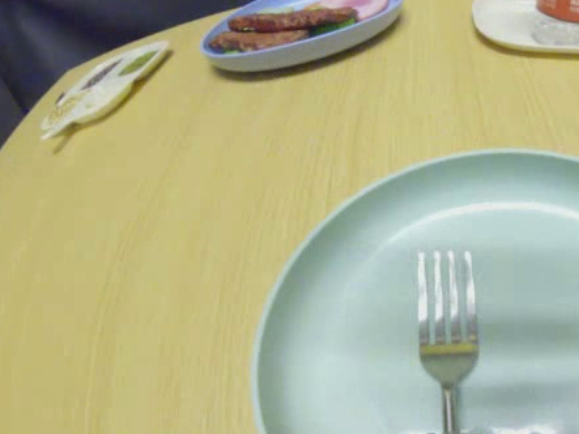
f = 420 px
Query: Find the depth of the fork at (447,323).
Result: 6.0 inches
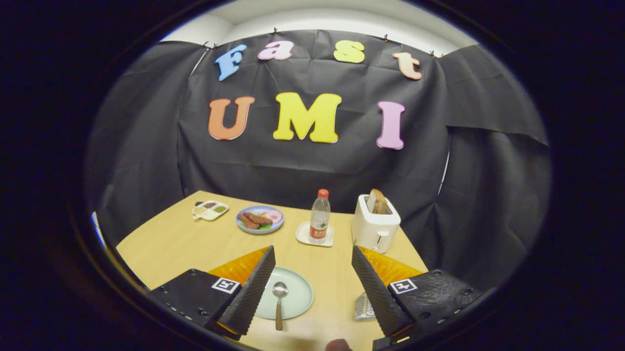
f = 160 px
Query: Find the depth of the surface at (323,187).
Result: 32.8 inches
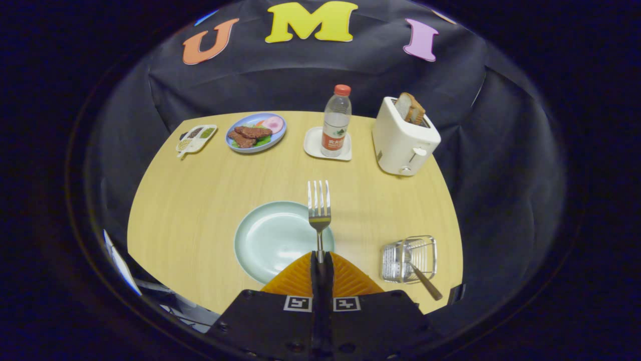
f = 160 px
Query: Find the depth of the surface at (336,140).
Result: 15.1 inches
